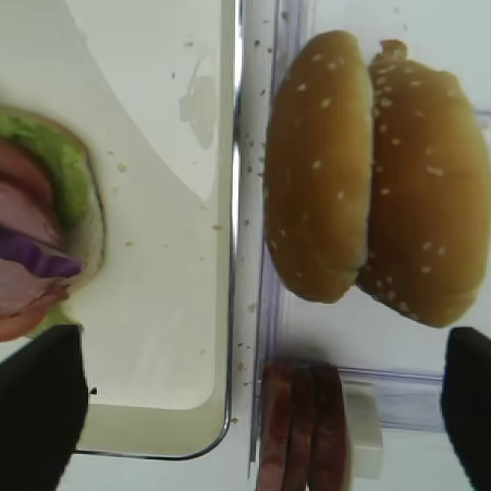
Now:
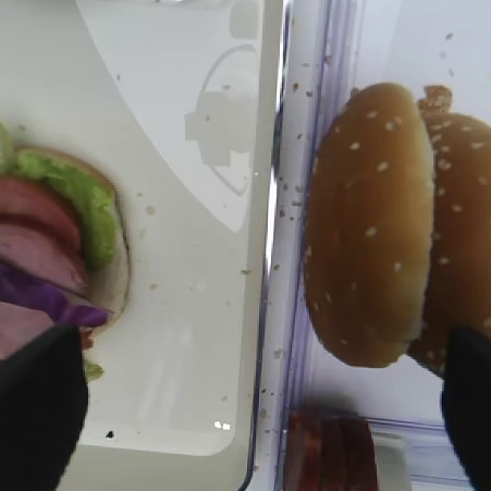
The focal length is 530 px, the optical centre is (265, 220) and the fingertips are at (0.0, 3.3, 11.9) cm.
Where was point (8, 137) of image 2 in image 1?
out of view
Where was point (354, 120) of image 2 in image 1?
[301, 63]
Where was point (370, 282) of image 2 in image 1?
[318, 212]
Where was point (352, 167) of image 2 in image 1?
[299, 106]
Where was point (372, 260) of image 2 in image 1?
[319, 191]
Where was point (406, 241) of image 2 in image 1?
[348, 171]
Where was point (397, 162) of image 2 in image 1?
[339, 98]
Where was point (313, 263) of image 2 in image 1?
[269, 203]
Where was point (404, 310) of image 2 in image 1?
[348, 237]
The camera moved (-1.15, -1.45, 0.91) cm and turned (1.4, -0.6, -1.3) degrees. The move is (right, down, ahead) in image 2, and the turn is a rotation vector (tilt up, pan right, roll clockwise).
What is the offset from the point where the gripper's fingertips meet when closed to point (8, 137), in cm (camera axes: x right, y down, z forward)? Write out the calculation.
In image 1: out of view, so can't triangulate
Estimated depth ~ 20.4 cm
Right of the camera = (x - centre x) * depth / focal length = (8 - 265) * 20.4 / 530 = -9.9 cm
Down from the camera = (y - centre y) * depth / focal length = (137 - 220) * 20.4 / 530 = -3.2 cm
From the fingertips = (right, down, depth) - fingertips = (-9.9, -3.2, 20.4) - (0.0, 3.3, 11.9) = (-9.9, -6.5, 8.5) cm
Between the fingers? no
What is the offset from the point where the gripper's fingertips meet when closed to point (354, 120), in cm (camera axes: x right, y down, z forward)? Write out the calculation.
In image 1: (301, 63)
Lens distortion: small
Without the rotation = (301, 63) rotated by (-1.4, 0.6, 1.3) degrees = (310, 78)
Shift in x = 310 - 354 = -44 px
Pixels from centre = 310 - 265 = 45 px
Depth = (focal length * move right - pixels from centre * move ahead) / shift = (530 * (-1.15) - 45 * 0.91) / (-44) = (-609.5 - 40.95) / (-44) = -650.45 / (-44) = 14.8 cm
Right of the camera = (x - centre x) * depth / focal length = (354 - 265) * 14.8 / 530 = 2.5 cm
Down from the camera = (y - centre y) * depth / focal length = (120 - 220) * 14.8 / 530 = -2.8 cm
From the fingertips = (right, down, depth) - fingertips = (2.5, -2.8, 14.8) - (0.0, 3.3, 11.9) = (2.5, -6.1, 2.9) cm
Between the fingers? no
